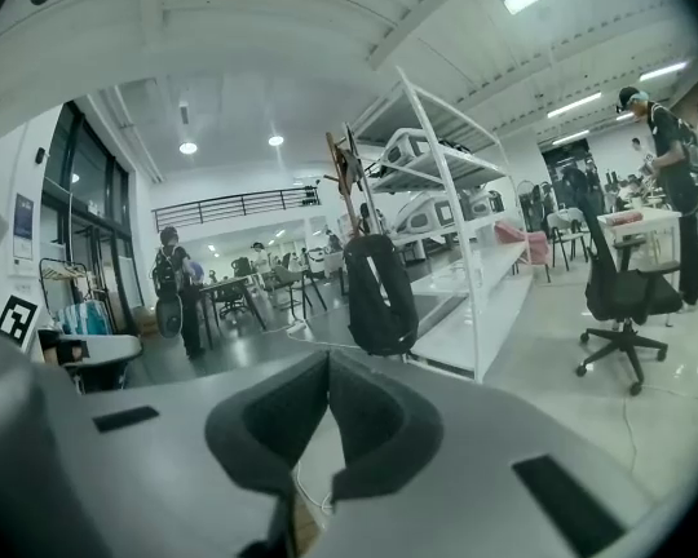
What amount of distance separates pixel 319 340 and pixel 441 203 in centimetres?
152.5

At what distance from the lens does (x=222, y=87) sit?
2.419m

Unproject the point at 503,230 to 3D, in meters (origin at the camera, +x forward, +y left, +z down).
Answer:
(2.303, -2.149, -0.606)

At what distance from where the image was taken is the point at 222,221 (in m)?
5.125

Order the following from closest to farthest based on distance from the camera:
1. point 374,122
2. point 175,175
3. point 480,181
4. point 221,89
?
point 374,122, point 480,181, point 221,89, point 175,175

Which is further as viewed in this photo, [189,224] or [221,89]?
[189,224]

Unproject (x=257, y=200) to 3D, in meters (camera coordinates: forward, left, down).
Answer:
(5.603, 2.967, -2.537)

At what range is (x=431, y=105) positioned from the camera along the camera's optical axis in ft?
3.170

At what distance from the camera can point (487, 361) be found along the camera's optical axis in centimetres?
122.6

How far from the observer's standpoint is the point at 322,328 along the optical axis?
2108 millimetres

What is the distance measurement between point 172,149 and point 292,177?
3.898 meters

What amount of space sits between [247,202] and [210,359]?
5.263m

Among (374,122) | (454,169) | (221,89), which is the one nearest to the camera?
(374,122)

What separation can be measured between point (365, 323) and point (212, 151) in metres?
6.512

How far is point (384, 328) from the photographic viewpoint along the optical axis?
83.7 centimetres

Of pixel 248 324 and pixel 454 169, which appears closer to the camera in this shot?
pixel 454 169

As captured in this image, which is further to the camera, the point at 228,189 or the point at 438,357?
the point at 228,189

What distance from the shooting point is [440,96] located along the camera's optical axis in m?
2.166

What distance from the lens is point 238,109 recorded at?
3.173m

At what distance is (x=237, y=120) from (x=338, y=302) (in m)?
5.127

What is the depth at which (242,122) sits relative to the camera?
3611 millimetres

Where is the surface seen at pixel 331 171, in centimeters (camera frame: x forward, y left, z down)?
(638.8, 57.9, -391.3)

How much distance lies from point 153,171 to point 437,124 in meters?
6.902
